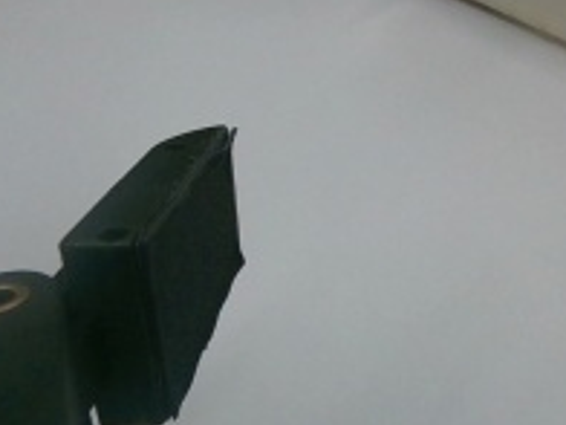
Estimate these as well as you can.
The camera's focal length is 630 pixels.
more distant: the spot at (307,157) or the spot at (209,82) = spot at (209,82)
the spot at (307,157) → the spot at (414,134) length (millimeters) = 61
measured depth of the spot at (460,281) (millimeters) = 256
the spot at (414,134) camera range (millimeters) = 328
